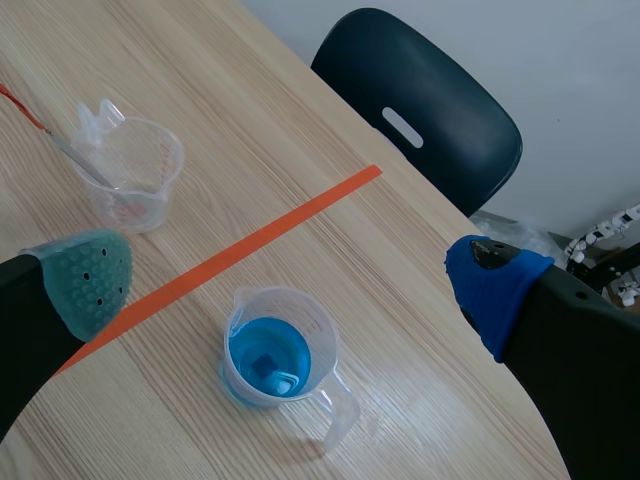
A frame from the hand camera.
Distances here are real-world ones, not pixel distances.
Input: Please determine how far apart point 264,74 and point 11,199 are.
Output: 38.9 cm
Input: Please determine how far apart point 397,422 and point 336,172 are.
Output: 33.1 cm
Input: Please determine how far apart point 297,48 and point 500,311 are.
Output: 126.5 cm
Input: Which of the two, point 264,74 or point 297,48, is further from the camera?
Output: point 297,48
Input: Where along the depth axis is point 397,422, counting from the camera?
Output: 40.0 cm
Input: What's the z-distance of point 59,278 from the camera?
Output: 8.3 cm
